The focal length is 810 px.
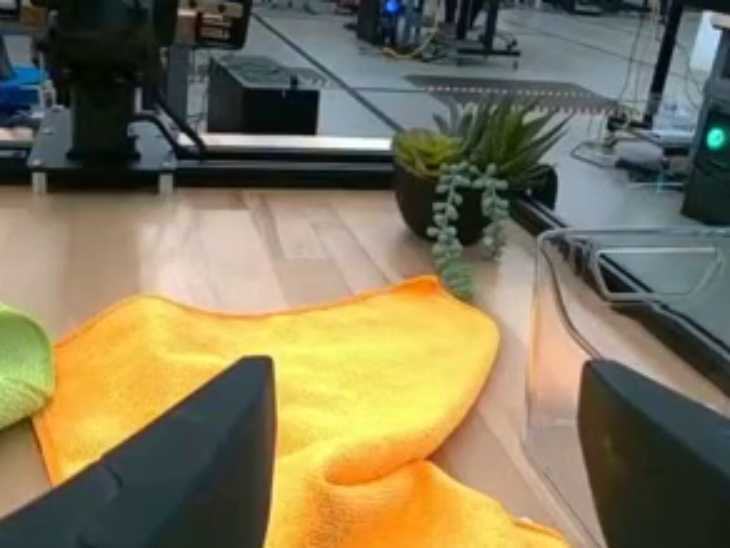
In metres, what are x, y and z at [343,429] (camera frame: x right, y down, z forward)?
(-0.011, 0.078, 0.412)

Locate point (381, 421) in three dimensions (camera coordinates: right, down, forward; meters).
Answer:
(0.008, 0.076, 0.421)

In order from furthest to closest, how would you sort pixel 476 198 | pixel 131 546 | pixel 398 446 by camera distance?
1. pixel 476 198
2. pixel 398 446
3. pixel 131 546

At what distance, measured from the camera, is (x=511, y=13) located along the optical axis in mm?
5782

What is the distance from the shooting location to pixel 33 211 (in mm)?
649

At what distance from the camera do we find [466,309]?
557mm

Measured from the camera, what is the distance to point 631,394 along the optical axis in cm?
9.5

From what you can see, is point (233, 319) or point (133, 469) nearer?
point (133, 469)

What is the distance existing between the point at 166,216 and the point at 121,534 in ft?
2.057

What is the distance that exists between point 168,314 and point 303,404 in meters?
0.110

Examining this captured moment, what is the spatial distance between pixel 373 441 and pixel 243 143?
0.542 m

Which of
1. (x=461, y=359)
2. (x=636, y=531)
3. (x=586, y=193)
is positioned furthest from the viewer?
(x=586, y=193)

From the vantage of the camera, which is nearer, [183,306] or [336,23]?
[183,306]

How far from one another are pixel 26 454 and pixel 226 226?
0.323 meters

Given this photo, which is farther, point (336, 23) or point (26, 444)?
point (336, 23)

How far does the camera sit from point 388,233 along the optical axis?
2.254 ft

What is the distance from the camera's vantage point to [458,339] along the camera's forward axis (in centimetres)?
51.9

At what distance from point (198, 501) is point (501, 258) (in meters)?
0.598

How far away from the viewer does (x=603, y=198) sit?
3896 millimetres

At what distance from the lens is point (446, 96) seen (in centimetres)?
471.6

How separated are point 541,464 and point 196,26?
1.240 feet

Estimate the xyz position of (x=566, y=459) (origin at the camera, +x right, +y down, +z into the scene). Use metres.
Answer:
(0.102, 0.094, 0.416)

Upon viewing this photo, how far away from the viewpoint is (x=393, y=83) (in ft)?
15.876
